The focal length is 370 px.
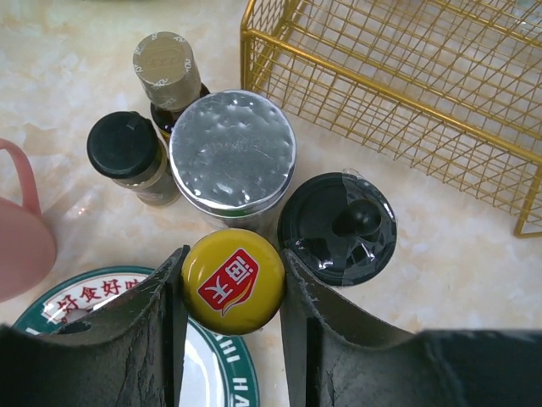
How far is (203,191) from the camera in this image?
0.157m

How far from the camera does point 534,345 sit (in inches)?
1.39

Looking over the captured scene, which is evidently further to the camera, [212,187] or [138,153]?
[138,153]

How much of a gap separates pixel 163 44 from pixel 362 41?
23.0cm

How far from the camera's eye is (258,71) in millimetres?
287

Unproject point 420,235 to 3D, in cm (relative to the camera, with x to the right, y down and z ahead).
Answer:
(12.4, 2.6, 31.4)

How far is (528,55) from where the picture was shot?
0.348m

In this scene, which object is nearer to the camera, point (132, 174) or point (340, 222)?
point (340, 222)

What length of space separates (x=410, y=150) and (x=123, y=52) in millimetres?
272

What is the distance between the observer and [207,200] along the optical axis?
15.6 cm

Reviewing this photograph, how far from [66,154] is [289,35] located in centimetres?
22.7

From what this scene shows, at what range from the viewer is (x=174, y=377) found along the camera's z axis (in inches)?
4.13

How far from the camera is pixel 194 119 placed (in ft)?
0.529

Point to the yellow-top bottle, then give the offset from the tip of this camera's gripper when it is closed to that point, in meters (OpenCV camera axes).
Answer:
(231, 288), offset (0.003, 0.004, -0.039)

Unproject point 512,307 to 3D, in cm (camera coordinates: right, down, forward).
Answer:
(19.5, 8.4, 30.8)

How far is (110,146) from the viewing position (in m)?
0.203

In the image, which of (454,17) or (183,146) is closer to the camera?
(183,146)

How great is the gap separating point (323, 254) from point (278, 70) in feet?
0.667
